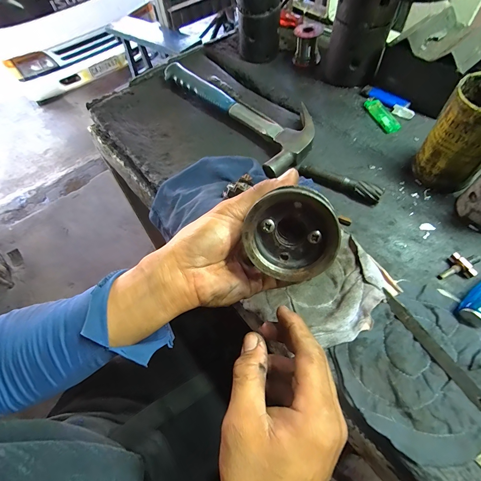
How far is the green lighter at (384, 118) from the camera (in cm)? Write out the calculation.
Edges: (366, 99), (395, 132)
Actual span across the line of sight ~ 7.0 cm
Apparent span = sqrt((395 - 366)**2 + (132 - 99)**2) = 44 px
Focal length ~ 280 px
Depth = focal length * actual span / apparent span = 280 * 7.0 / 44 = 44.5 cm
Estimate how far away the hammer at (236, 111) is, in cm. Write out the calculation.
Edges: (174, 61), (288, 169)
Actual span across the line of sight ~ 27.4 cm
Apparent span = sqrt((288 - 174)**2 + (169 - 61)**2) = 157 px
Depth = focal length * actual span / apparent span = 280 * 27.4 / 157 = 48.9 cm
